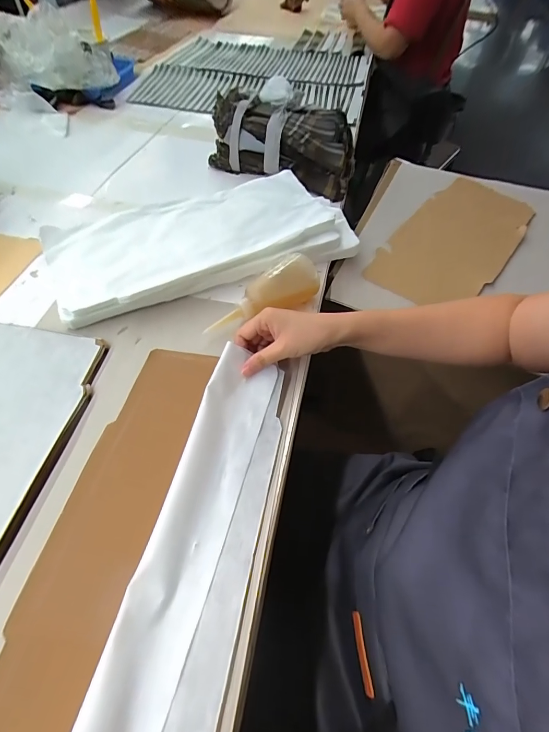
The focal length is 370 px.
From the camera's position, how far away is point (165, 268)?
572 millimetres

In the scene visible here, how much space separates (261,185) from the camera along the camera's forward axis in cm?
62.4

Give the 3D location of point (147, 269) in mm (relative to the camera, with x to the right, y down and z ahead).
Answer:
(-193, -148, 571)

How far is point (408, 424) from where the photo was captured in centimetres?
83.4

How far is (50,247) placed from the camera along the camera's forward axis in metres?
0.534

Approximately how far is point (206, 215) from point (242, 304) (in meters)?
0.183

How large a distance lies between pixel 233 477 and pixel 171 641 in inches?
5.68

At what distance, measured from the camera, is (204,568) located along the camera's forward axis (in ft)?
1.121

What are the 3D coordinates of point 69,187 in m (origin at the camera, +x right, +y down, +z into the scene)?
(-0.472, -0.410, 0.859)

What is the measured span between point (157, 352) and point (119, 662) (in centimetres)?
32.0

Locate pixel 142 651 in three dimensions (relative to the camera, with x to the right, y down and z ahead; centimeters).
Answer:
(-10.7, 23.0, 30.1)

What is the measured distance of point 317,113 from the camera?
0.710 metres

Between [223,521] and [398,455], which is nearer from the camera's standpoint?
[223,521]

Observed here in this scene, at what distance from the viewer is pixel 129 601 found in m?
0.318

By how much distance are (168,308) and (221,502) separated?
0.282 meters

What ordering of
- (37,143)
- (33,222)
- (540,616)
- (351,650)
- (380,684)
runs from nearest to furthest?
(540,616)
(380,684)
(351,650)
(33,222)
(37,143)

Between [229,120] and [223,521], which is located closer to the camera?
[223,521]

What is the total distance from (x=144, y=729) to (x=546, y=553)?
303 mm

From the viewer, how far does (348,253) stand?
1.993 ft

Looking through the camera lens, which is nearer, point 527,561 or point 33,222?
point 527,561

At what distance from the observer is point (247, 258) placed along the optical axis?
21.22 inches

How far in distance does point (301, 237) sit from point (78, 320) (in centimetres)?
33.7

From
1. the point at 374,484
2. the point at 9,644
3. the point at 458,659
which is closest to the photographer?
the point at 458,659
